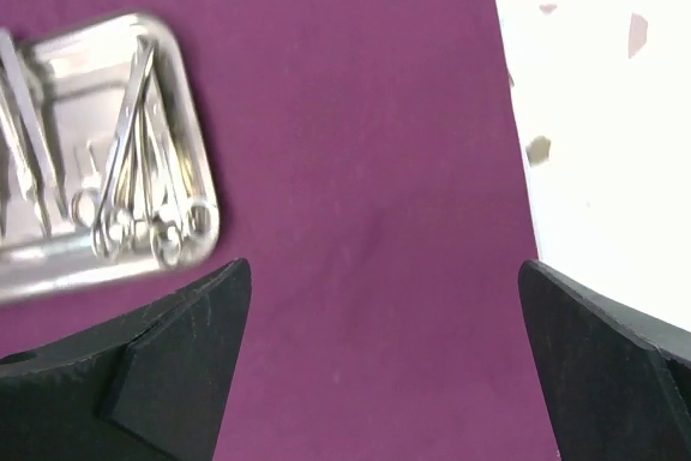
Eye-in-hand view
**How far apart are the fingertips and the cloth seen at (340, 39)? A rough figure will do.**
0.18 m.

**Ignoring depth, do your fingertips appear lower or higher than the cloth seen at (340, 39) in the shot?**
Lower.

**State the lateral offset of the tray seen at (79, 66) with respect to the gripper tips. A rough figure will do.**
0.20 m left.

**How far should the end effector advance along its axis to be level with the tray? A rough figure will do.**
0.19 m.

